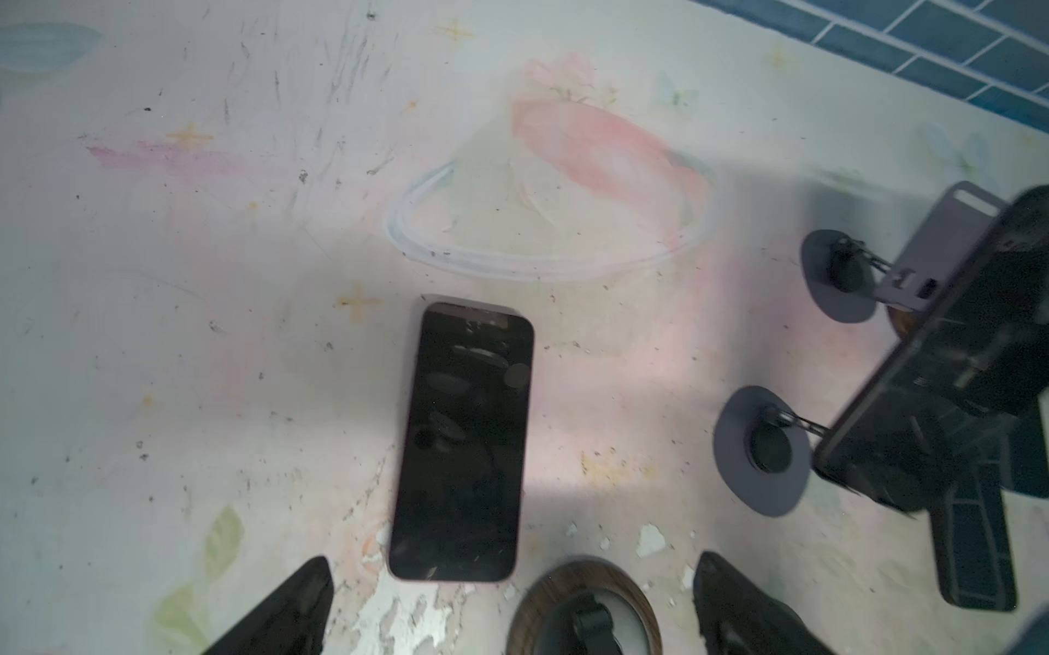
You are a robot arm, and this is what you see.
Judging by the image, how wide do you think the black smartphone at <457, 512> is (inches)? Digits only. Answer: 2.7
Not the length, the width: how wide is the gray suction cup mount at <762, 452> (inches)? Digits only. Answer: 3.2
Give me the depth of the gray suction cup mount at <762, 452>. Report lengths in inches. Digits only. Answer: 10.4
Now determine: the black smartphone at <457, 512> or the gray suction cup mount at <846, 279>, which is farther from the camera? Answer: gray suction cup mount
